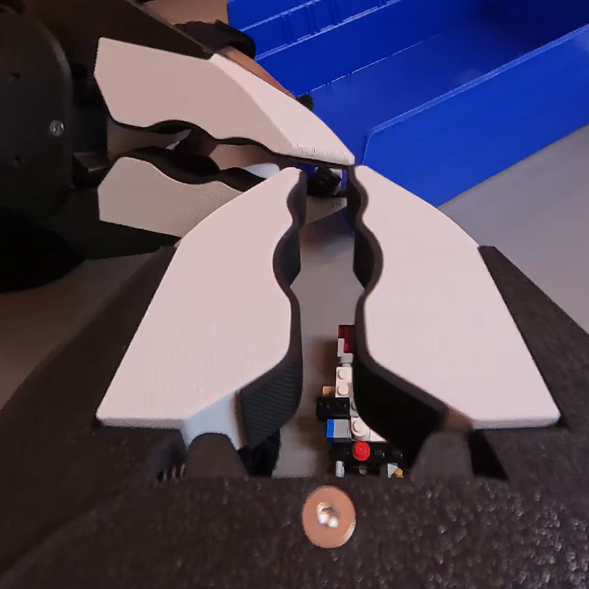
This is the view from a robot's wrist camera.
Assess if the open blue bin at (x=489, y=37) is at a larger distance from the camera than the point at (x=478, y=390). Yep
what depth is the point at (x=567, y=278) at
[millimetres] 253 millimetres
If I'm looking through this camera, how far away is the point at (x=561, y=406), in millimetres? 67 millimetres
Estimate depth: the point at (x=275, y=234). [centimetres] 10 centimetres
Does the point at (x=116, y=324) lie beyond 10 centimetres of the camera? Nope
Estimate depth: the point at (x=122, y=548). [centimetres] 6 centimetres
